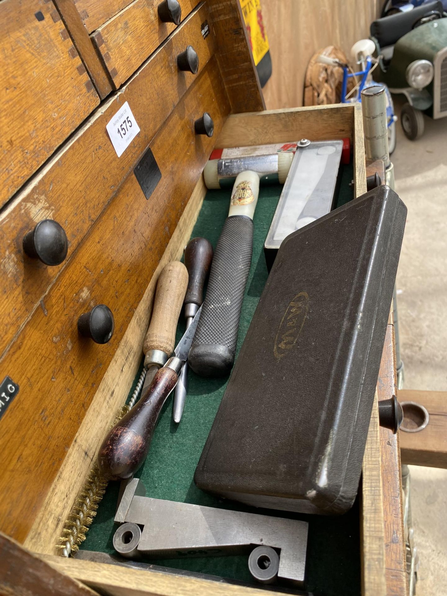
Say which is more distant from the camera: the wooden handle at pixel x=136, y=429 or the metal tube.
the metal tube
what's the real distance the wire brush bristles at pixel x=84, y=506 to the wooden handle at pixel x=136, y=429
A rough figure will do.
5 centimetres
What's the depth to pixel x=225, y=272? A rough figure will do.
43 centimetres
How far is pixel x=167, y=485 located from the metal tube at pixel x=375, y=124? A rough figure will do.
37 centimetres
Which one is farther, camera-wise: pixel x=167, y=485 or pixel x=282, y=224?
pixel x=282, y=224
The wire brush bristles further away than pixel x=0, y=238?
yes
